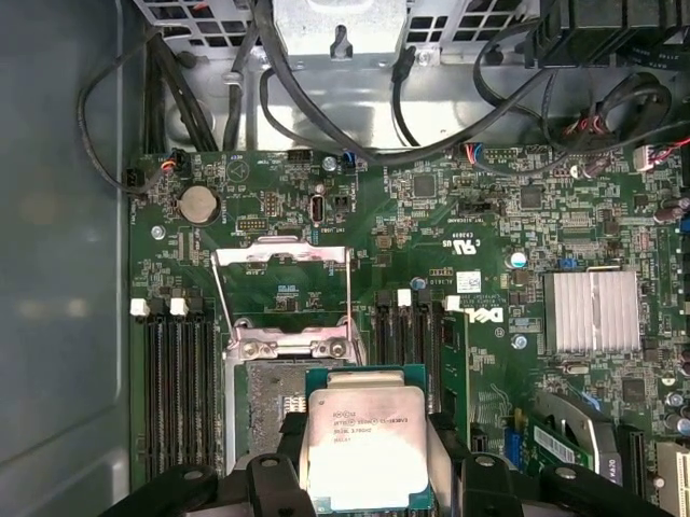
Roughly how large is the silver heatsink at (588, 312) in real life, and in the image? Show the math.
Real size ≈ 4.5 cm
Edges: (546, 314), (637, 310)
Size in the image = √((637 − 546)² + (314 − 310)²) = 91 px
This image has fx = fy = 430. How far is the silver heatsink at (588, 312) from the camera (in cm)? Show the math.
Depth = focal length × real size / size in the image = 430 × 4.5 / 91 = 21.3 cm
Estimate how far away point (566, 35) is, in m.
0.16
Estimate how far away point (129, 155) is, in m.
0.23
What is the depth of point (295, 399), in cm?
22.6
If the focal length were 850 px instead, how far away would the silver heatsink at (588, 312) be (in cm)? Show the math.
Depth = focal length × real size / size in the image = 850 × 4.5 / 91 = 42.0 cm
